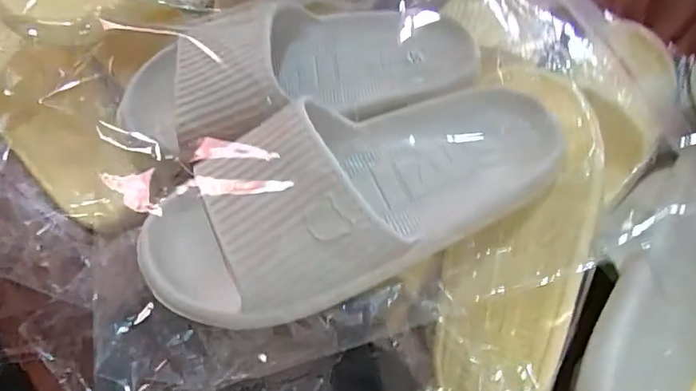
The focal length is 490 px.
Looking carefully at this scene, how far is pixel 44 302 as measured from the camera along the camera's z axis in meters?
0.407

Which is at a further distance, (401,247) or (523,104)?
(523,104)

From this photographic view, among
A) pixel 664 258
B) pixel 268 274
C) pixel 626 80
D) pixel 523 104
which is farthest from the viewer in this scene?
pixel 626 80

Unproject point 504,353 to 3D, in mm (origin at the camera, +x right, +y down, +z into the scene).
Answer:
(101, 102, 319)

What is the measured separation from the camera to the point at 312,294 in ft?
0.902

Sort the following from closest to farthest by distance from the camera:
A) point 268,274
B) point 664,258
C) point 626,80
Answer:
point 268,274 → point 664,258 → point 626,80

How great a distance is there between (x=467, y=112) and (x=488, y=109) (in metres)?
0.014

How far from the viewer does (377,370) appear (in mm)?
310

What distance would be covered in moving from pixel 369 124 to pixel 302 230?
97 mm

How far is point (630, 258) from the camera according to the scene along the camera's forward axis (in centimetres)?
35.9

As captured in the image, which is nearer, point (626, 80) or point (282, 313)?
point (282, 313)

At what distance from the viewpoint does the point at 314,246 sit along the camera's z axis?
0.263m

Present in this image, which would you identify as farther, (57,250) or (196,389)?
(57,250)

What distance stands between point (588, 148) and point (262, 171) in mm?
206

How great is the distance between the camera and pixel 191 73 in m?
0.368

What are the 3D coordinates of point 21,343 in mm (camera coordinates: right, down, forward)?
(-268, 122, 406)

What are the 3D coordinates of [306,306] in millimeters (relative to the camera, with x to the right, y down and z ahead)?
(-23, 62, 279)

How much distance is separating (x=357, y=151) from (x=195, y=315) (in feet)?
0.452

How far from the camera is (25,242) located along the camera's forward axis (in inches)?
16.41

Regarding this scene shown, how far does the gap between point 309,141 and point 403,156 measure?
0.246ft

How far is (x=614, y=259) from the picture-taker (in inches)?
14.36

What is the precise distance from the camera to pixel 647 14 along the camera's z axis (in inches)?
20.54
